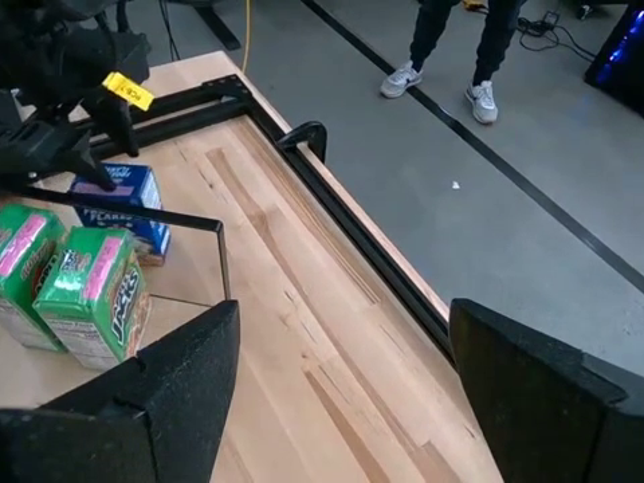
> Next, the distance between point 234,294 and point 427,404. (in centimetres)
23.7 cm.
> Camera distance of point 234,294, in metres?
0.497 m.
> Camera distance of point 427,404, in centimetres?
44.4 cm.
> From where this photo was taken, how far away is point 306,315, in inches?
19.3 in.
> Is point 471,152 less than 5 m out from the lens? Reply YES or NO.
YES.
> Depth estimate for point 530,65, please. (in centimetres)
246.8 cm.
